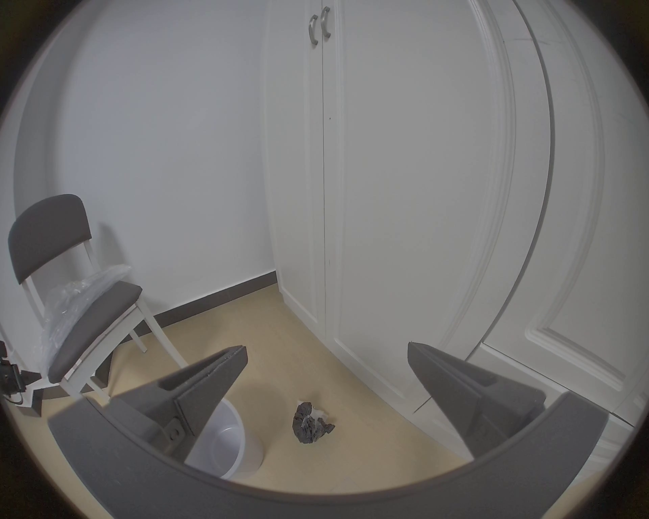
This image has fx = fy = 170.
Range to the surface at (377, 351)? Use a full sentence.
As far as I can tell, the surface at (377, 351) is 0.427 meters from the camera.
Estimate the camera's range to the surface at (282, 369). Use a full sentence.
Measured from the camera, the surface at (282, 369) is 0.606 meters away.
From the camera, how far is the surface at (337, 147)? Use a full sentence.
The z-distance from the camera to the surface at (337, 147) is 0.327 meters.
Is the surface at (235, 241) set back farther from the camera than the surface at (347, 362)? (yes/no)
Yes
